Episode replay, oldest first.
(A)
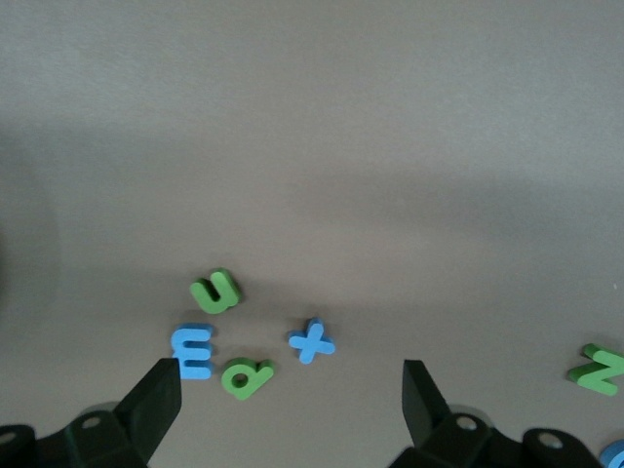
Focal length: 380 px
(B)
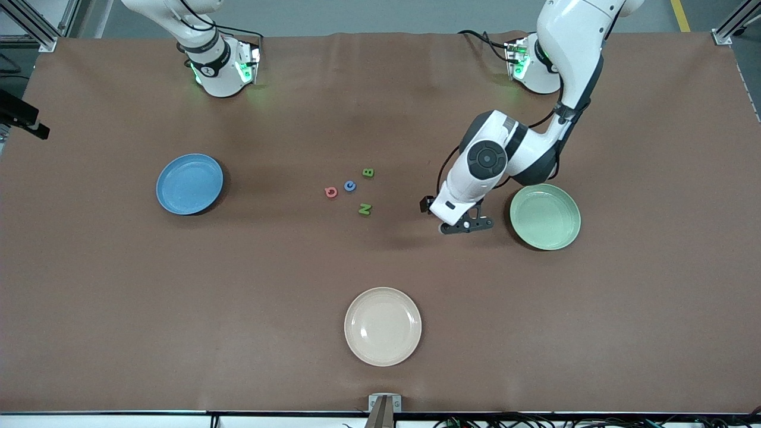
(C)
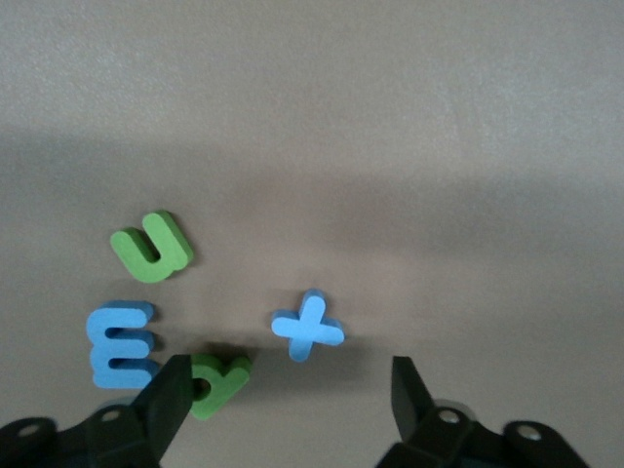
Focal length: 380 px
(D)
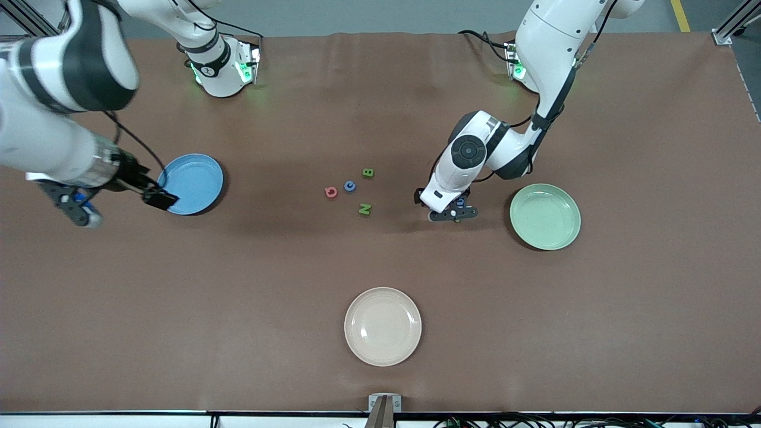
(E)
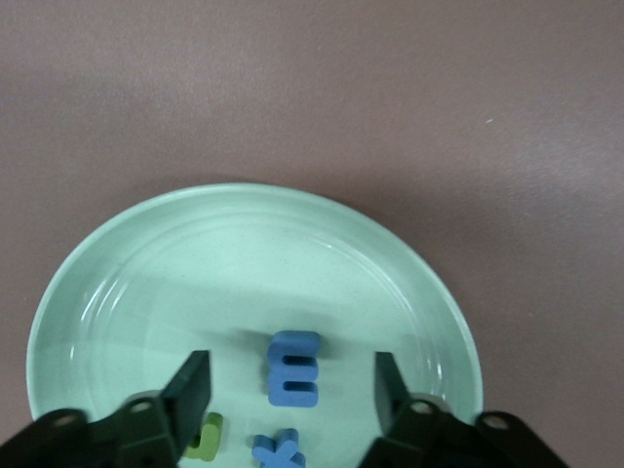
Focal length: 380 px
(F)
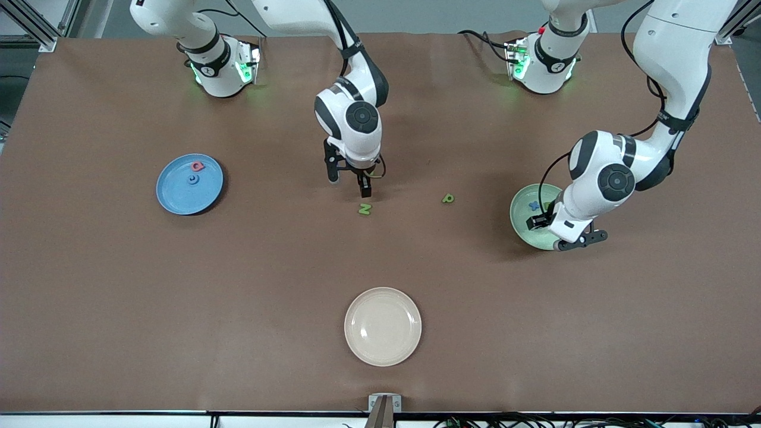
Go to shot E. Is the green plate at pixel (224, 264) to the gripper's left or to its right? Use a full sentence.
To line up with the green plate at pixel (224, 264), the gripper must shift left.

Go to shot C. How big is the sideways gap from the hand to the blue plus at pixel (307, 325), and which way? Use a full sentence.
I need to move sideways to line up with the blue plus at pixel (307, 325), and the move is 0.3 inches right.

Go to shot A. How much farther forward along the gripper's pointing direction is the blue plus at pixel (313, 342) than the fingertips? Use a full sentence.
The remaining forward travel before the fingers are even with the blue plus at pixel (313, 342) is 2.9 inches.

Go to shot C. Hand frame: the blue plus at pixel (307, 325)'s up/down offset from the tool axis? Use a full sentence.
On the wrist cam picture, the blue plus at pixel (307, 325) is away from where the fingers aim, vertically, by 1.1 inches up.

